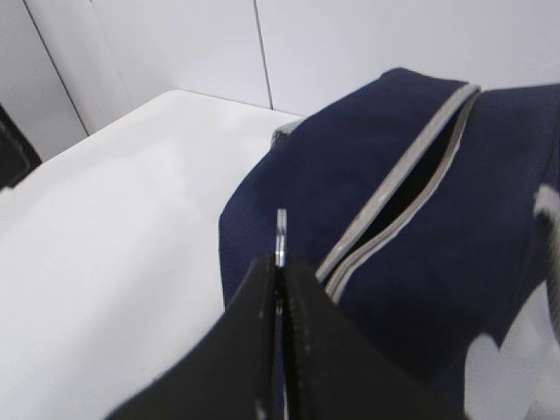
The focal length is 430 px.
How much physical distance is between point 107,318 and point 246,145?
31.6 centimetres

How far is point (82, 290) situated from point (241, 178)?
23.1 cm

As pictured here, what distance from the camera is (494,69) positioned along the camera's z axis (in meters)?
0.509

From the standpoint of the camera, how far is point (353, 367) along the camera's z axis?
0.069 meters

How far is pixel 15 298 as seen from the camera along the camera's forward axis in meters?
0.473

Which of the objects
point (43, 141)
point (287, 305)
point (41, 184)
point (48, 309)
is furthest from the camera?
point (43, 141)

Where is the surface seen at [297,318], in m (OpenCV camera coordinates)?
(0.003, 0.025, 0.086)

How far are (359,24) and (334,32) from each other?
0.131ft

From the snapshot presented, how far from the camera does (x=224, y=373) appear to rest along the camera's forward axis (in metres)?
0.067

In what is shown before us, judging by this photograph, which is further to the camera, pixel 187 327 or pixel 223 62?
pixel 223 62

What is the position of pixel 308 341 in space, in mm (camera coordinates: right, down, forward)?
(5, 26, 77)

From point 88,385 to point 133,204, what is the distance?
247mm

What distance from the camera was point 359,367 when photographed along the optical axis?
69 mm

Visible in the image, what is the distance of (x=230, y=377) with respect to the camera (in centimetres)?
6.6

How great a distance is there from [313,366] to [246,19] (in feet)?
2.189

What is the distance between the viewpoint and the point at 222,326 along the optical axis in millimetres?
82

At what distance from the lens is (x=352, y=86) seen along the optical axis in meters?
0.631

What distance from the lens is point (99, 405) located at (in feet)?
1.198

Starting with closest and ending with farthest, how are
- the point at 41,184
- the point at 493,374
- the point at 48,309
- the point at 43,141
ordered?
1. the point at 493,374
2. the point at 48,309
3. the point at 41,184
4. the point at 43,141

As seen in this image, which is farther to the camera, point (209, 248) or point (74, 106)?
point (74, 106)

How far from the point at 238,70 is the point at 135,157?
22.9cm

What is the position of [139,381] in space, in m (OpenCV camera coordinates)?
(-0.124, 0.162, 0.376)

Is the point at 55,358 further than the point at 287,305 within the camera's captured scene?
Yes
